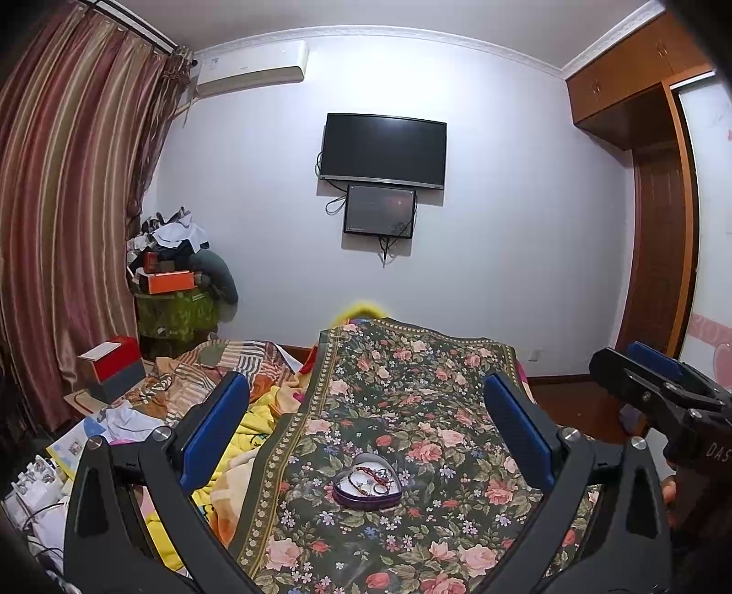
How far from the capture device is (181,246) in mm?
1305

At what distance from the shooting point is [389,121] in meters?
1.421

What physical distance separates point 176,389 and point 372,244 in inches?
49.84

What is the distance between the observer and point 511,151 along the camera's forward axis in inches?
57.94

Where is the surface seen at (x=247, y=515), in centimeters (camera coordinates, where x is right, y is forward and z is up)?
(-17.6, 28.9, -32.6)

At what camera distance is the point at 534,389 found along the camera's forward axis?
174.2 cm

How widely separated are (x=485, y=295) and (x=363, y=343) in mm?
1087

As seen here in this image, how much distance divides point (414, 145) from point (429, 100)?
377mm

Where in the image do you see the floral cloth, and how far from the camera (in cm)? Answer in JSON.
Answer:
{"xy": [438, 411], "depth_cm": 59.8}

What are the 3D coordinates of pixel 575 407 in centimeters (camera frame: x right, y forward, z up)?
(145.8, 145.4, -79.4)

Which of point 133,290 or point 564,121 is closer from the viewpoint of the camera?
point 133,290

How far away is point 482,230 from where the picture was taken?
158.4 cm

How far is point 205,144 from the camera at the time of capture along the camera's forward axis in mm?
1522

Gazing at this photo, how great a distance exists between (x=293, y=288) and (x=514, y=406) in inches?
66.21

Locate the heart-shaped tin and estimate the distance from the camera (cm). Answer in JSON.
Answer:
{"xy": [366, 495], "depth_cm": 31.9}

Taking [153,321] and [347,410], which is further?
[153,321]

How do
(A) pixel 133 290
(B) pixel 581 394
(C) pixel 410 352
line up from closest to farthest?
(C) pixel 410 352 < (A) pixel 133 290 < (B) pixel 581 394

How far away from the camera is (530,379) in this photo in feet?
5.792

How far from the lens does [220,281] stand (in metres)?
1.539
